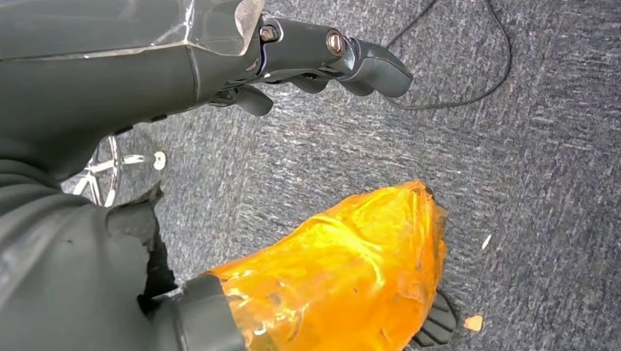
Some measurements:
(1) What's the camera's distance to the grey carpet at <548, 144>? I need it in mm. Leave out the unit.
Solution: 629
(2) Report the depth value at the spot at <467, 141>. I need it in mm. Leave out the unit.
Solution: 693
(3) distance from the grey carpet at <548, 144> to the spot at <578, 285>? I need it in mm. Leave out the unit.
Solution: 241
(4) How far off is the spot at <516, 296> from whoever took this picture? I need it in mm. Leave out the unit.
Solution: 644
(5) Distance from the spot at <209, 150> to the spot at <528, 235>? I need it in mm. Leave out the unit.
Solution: 760
